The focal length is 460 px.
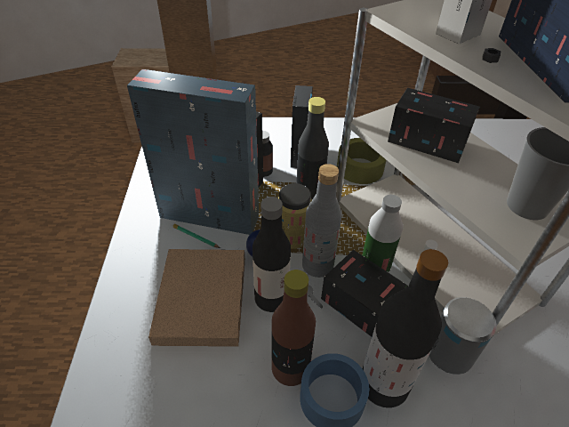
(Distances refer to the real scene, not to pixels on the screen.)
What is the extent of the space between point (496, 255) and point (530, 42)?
44.9 cm

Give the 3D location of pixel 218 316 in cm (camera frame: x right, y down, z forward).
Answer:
(-10.8, 16.8, 75.1)

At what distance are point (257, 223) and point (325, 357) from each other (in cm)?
33.9

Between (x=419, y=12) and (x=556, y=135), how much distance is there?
0.872 feet

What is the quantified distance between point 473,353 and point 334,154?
0.575 metres

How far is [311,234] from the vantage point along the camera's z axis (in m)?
0.772

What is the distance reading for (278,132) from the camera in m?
1.157

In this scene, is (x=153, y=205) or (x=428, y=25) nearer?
(x=428, y=25)

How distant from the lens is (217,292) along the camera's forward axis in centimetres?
78.4

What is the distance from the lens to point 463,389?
2.306 feet

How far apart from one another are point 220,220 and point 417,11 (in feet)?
1.647

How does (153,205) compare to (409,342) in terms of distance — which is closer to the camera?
(409,342)

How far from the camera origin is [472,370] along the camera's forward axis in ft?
2.376

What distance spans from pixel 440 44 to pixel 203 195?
0.479 meters

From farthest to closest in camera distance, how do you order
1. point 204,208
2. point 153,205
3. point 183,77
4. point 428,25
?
point 153,205, point 204,208, point 183,77, point 428,25

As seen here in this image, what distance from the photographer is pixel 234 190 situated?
836 mm

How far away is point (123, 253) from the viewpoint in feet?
2.874

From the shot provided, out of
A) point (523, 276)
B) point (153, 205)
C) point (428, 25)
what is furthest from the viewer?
point (153, 205)

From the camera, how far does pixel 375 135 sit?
799mm

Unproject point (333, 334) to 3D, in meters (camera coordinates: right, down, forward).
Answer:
(0.082, 0.200, 0.764)

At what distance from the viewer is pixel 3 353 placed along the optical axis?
173.0 cm

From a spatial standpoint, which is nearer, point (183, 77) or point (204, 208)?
point (183, 77)

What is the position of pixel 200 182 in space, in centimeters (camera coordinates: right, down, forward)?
(-15.4, -5.6, 84.2)
